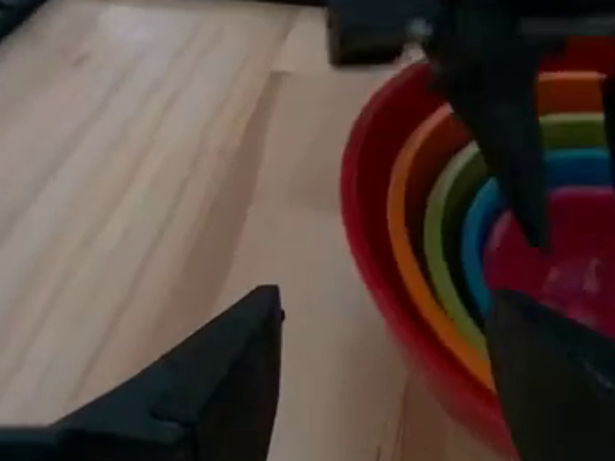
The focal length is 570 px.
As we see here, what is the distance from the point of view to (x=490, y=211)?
27.3 centimetres

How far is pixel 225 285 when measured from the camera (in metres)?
0.33

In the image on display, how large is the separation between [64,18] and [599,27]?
505mm

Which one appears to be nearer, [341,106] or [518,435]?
[518,435]

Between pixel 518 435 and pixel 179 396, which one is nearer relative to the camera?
pixel 179 396

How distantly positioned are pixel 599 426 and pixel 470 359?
12.9 cm

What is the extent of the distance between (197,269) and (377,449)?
5.77 inches

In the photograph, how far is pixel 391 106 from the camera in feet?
0.89

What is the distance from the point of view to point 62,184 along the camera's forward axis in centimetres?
39.5

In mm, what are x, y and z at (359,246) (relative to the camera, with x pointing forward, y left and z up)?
(214, -20, -6)

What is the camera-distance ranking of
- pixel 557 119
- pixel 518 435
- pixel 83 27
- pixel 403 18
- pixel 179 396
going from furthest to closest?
pixel 83 27 > pixel 557 119 > pixel 403 18 > pixel 518 435 > pixel 179 396

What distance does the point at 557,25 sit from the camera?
7.50 inches

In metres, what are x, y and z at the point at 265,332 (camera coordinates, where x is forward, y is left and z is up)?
(0.087, 0.006, -0.015)

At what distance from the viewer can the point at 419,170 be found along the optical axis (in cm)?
26.6

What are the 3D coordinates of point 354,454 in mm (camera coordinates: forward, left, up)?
(266, -22, -104)

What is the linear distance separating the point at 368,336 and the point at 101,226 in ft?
0.60

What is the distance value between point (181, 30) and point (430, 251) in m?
0.39

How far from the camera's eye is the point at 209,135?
1.394ft

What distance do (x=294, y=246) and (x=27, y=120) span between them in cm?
24.3

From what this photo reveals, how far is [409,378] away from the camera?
290 millimetres

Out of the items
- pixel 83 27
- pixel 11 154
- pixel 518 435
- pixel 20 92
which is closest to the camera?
pixel 518 435

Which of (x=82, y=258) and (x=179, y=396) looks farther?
(x=82, y=258)

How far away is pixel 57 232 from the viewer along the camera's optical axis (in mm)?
366
